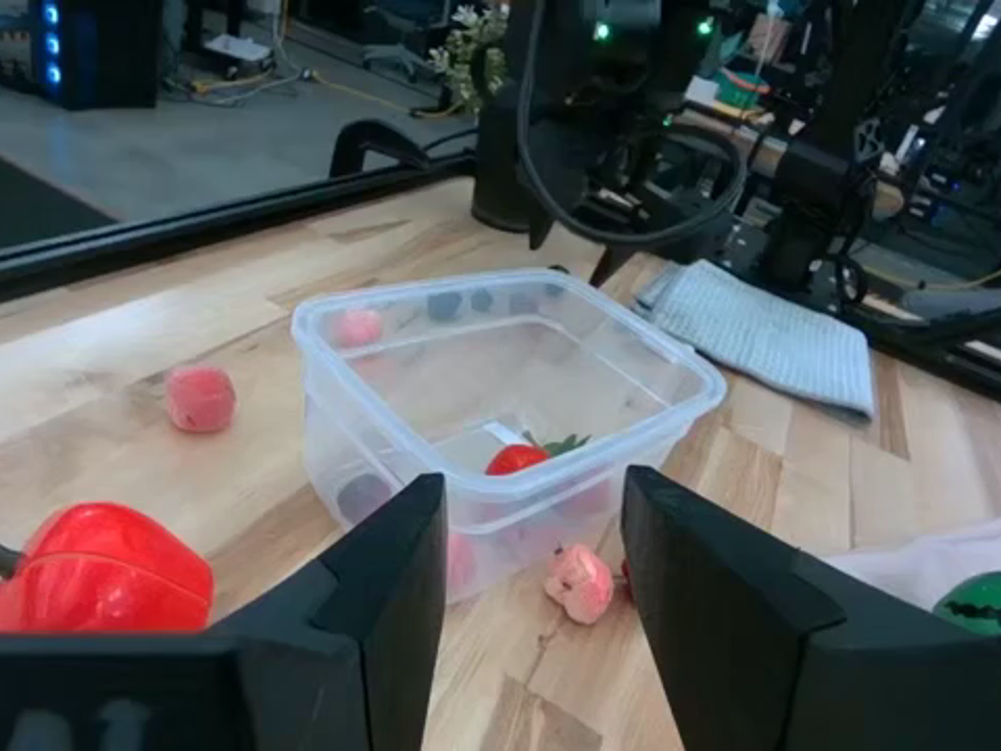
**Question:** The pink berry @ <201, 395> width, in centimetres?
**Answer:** about 2.8 centimetres

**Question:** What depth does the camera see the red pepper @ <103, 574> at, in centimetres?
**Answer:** about 18.4 centimetres

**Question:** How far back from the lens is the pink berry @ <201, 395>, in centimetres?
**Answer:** about 30.2 centimetres

